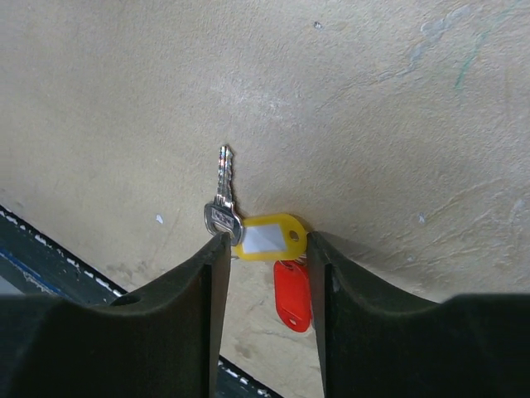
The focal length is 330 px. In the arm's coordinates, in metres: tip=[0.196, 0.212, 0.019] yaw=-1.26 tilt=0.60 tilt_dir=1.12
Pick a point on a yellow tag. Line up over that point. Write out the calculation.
Yellow tag: at (264, 236)
Where the gripper would land: (269, 236)
Error right in the image ≈ -0.003 m
Error up in the image ≈ -0.001 m
Image right, in the arm's axes = (cos(yaw), sin(yaw)) = (cos(-1.26), sin(-1.26)) = (0.306, -0.952)
Image up, in the arm's axes = (-sin(yaw), cos(yaw)) = (0.952, 0.306)
Move = error right · image right + error up · image up = -0.003 · (0.306, -0.952) + (-0.001) · (0.952, 0.306) = (-0.002, 0.003) m
Goal = tip + move = (0.196, 0.212) + (-0.002, 0.003) = (0.194, 0.215) m
Distance to move = √((-0.002)² + 0.003²) = 0.004 m
Lined up before the move (within 0.02 m)? 0.004 < 0.02, so yes
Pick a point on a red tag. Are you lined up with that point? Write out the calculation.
Red tag: at (291, 293)
Where the gripper would land: (269, 236)
Error right in the image ≈ 0.012 m
Error up in the image ≈ -0.030 m
Image right, in the arm's axes = (cos(yaw), sin(yaw)) = (cos(-1.26), sin(-1.26)) = (0.306, -0.952)
Image up, in the arm's axes = (-sin(yaw), cos(yaw)) = (0.952, 0.306)
Move = error right · image right + error up · image up = 0.012 · (0.306, -0.952) + (-0.030) · (0.952, 0.306) = (-0.025, -0.021) m
Goal = tip + move = (0.196, 0.212) + (-0.025, -0.021) = (0.171, 0.191) m
Distance to move = √((-0.025)² + (-0.021)²) = 0.033 m
Lined up (within 0.02 m)? 0.033 ≥ 0.02, so no
